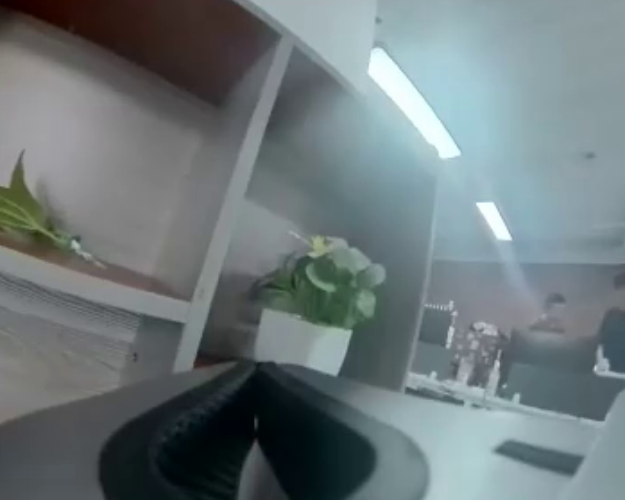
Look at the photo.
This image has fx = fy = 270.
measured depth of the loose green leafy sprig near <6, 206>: 9.2 cm
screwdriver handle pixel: screwdriver handle not found
